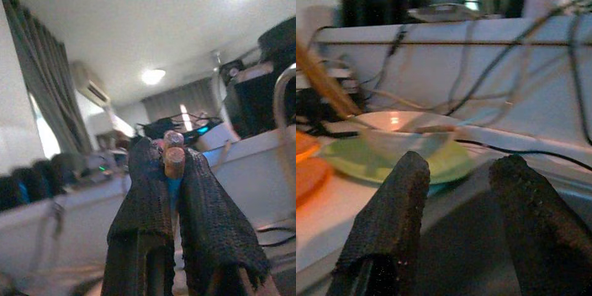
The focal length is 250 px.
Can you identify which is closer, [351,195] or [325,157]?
[351,195]

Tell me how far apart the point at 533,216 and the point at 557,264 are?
13 mm

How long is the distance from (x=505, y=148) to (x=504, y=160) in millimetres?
370

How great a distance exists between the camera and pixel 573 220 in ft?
0.21

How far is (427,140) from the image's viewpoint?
12.34 inches

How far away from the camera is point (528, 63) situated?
0.40 metres

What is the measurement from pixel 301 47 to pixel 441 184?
225 mm

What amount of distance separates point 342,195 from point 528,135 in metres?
0.32

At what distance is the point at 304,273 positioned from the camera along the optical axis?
0.17 metres

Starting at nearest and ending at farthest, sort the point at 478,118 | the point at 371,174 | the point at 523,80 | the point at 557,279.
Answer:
the point at 557,279
the point at 371,174
the point at 523,80
the point at 478,118

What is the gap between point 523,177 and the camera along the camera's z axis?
8.1 cm

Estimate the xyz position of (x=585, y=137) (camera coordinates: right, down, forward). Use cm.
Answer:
(19.4, -1.5, 33.7)

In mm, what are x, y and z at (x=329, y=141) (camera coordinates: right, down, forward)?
(-216, -12, 468)

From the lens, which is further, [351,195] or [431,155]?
[431,155]

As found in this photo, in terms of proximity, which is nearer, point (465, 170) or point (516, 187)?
point (516, 187)

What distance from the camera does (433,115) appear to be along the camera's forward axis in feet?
1.41

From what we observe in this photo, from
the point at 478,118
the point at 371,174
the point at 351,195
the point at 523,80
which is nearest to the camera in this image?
the point at 351,195

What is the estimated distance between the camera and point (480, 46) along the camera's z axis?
1.467ft

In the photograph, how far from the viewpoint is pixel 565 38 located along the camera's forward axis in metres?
0.36

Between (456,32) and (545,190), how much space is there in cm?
45.2

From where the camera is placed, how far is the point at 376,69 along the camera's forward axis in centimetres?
62.2

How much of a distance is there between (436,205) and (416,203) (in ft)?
0.70

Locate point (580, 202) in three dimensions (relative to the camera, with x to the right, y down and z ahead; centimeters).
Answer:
(18.0, 7.1, 32.6)
